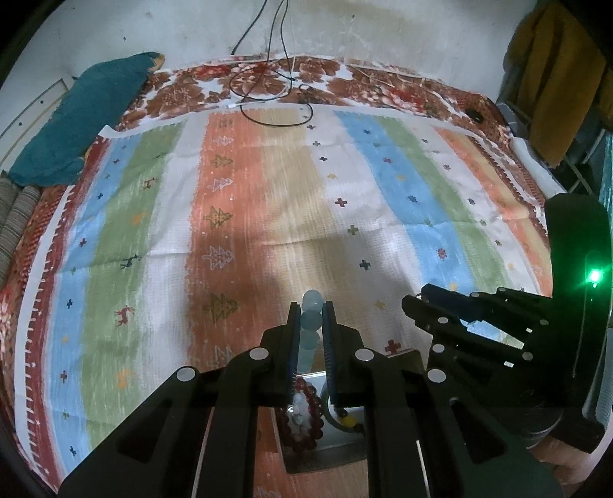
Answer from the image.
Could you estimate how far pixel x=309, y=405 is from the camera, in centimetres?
around 20.6 centimetres

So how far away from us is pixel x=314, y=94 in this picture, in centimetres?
around 58.1 centimetres

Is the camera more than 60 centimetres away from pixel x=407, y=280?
no

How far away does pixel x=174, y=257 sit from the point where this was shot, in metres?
around 0.274 metres

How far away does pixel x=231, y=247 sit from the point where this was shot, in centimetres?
around 29.7 centimetres

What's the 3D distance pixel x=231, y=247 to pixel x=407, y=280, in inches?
around 9.4 inches

